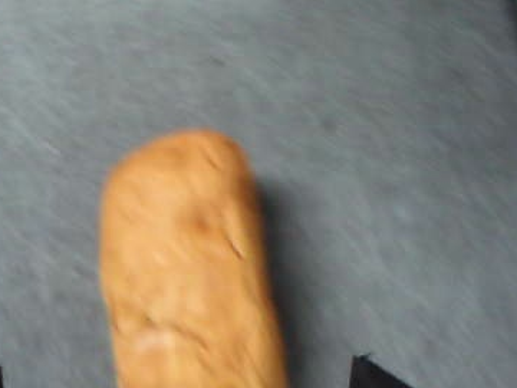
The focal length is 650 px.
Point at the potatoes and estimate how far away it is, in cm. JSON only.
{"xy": [194, 295], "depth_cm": 16.8}
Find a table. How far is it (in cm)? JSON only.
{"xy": [394, 69], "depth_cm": 23.9}
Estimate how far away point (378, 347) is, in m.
0.212
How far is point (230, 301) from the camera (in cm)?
16.7
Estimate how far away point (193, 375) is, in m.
0.165
